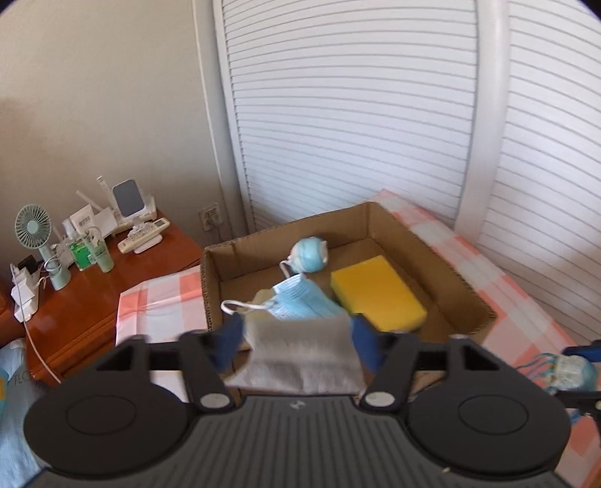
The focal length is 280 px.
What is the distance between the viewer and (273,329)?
0.412 ft

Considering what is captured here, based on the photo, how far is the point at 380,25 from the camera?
362mm

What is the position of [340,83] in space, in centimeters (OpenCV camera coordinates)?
(8.9, -34.4, 50.1)

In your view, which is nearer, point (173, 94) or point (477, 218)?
point (477, 218)

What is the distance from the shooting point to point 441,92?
0.37 metres

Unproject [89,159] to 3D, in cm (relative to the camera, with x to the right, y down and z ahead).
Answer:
(-57.6, -25.3, 59.2)

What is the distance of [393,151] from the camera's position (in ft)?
1.65

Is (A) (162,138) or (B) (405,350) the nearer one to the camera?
(B) (405,350)

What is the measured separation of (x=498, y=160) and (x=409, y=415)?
16.97 inches

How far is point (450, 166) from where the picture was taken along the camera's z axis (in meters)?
0.43

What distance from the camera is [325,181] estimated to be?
0.69m

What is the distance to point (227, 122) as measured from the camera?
84.4 cm

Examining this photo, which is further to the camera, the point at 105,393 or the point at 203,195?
the point at 203,195

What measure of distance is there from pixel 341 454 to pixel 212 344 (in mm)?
67

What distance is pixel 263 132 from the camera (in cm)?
75.6

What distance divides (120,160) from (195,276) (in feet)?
1.77

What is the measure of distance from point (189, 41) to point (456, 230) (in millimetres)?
880

